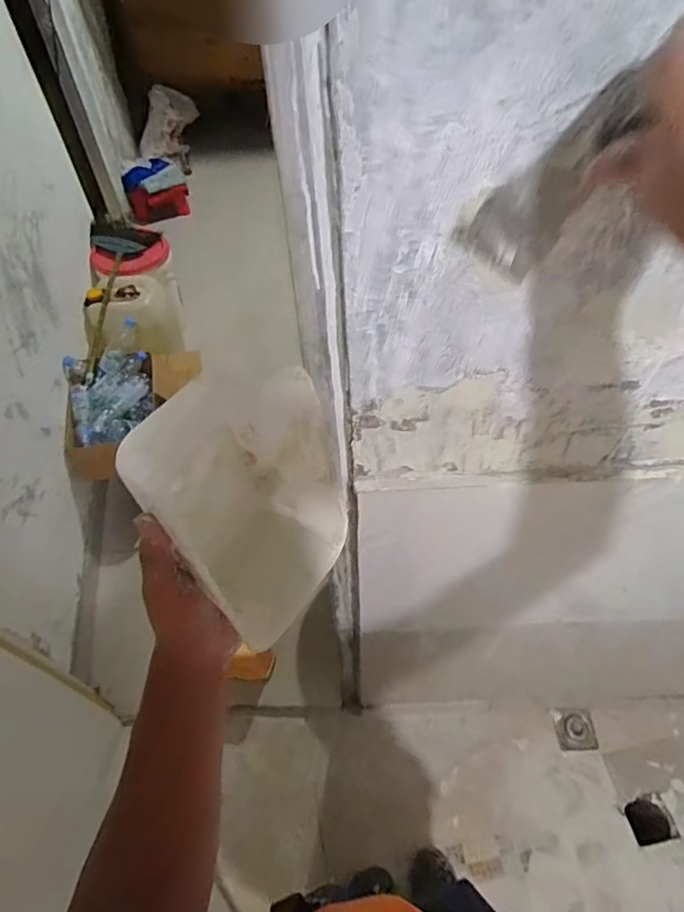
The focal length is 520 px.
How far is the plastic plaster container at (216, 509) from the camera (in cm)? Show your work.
Edges: (158, 407), (309, 607)
True span: about 17.0 cm
Span in the image = sqrt((309 - 158)^2 + (607 - 407)^2) = 251 px
Distance = focal length * true span / span in the image = 520 * 17.0 / 251 = 35.2 cm
